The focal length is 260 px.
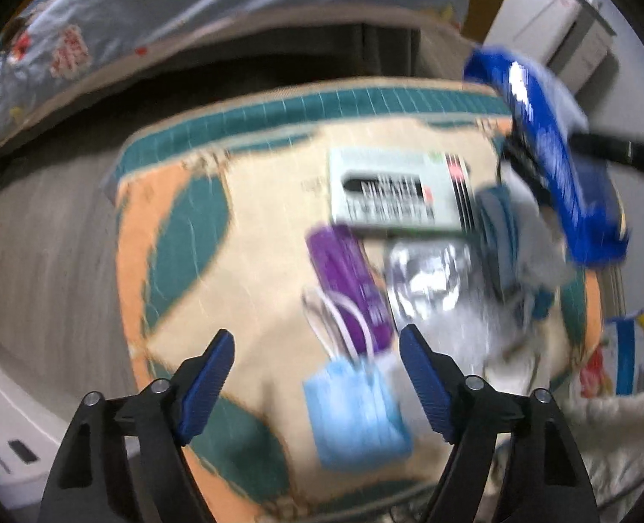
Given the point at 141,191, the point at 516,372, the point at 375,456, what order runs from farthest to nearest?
the point at 141,191, the point at 516,372, the point at 375,456

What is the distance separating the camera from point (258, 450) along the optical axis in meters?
0.147

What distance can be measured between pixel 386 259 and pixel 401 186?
0.193ft

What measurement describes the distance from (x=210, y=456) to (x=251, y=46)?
0.608m

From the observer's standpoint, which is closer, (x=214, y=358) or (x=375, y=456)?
(x=214, y=358)

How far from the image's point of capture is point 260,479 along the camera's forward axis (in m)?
0.139

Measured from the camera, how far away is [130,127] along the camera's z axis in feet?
1.647

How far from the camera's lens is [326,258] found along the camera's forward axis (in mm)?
166

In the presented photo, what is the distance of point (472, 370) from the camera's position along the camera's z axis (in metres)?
0.172

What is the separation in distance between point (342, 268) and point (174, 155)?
0.635 feet

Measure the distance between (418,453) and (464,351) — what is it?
0.088 metres

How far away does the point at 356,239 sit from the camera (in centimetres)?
20.0

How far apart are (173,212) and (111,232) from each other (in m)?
0.392

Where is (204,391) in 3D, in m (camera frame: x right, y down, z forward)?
(-0.040, 0.044, 0.076)

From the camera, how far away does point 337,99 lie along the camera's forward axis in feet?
0.781

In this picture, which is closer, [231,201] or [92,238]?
[231,201]

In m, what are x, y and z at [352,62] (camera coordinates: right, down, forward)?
(0.061, -0.384, 0.400)

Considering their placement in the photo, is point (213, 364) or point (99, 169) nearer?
point (213, 364)

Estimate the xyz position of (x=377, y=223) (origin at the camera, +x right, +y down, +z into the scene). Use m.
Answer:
(0.040, -0.028, 0.187)

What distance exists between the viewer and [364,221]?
18.6 cm

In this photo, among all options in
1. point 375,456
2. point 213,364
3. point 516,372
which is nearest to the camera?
point 213,364

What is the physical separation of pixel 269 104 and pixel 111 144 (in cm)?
59.7

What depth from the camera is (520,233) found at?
16.6 cm
